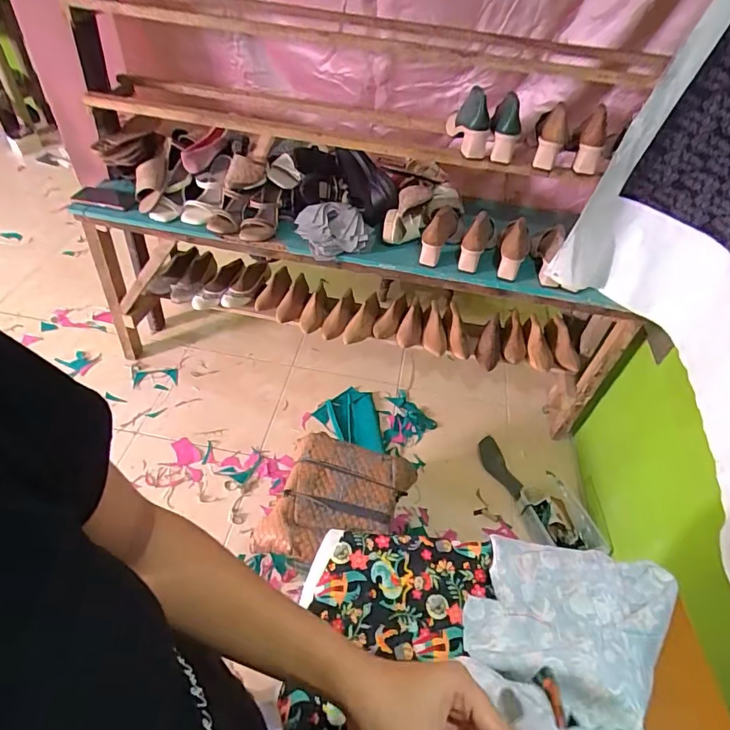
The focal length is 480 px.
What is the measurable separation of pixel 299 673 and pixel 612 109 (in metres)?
1.57

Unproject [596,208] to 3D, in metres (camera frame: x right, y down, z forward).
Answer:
(0.564, -0.380, 1.160)

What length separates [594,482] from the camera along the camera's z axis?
5.085ft

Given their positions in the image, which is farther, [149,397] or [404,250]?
[149,397]

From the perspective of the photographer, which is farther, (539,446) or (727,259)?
(539,446)

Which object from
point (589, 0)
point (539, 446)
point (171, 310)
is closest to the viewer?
point (589, 0)

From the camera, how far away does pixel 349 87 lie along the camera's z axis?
1.37 meters

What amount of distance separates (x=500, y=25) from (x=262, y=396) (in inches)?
51.99

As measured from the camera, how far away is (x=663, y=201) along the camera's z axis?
1092 mm

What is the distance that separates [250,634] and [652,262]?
1.22 metres

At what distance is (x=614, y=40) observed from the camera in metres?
1.25

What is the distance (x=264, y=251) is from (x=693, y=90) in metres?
1.02

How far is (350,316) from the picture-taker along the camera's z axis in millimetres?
1655

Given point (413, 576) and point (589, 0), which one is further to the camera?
point (589, 0)

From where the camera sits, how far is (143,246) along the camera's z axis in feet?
5.42

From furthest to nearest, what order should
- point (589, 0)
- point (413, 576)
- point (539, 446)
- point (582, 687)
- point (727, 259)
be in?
point (539, 446) > point (589, 0) > point (727, 259) > point (413, 576) > point (582, 687)

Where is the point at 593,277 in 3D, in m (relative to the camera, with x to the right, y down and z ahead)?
(0.598, -0.230, 1.249)

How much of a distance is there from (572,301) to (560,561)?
77.7cm

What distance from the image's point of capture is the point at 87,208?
131.4 cm

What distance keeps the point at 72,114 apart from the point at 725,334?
1.69 metres

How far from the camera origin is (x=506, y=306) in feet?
6.96

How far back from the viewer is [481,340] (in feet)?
5.36

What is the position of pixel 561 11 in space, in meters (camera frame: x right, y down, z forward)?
(0.506, -0.910, 1.228)
